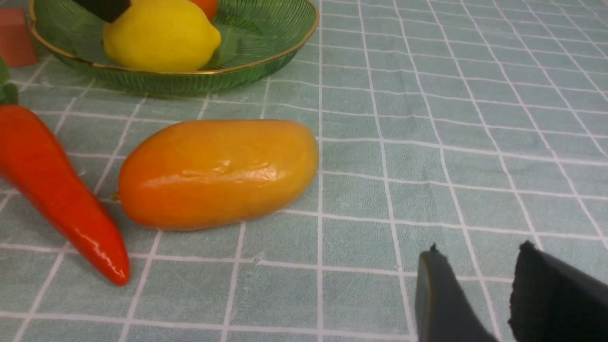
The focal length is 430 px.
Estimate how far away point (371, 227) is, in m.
0.28
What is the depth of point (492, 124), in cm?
37.4
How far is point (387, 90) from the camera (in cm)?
40.1
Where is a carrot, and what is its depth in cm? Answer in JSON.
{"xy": [57, 189], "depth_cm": 23.9}
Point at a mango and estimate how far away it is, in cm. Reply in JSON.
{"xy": [219, 173], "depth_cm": 23.4}
